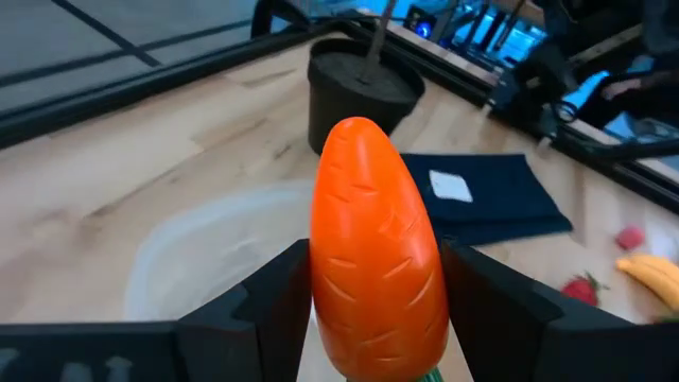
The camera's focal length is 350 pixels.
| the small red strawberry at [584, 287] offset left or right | 21.5 cm right |
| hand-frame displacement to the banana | 33.3 cm right; 15.2 cm down; 23.0 cm forward |
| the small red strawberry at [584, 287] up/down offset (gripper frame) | 13.5 cm down |
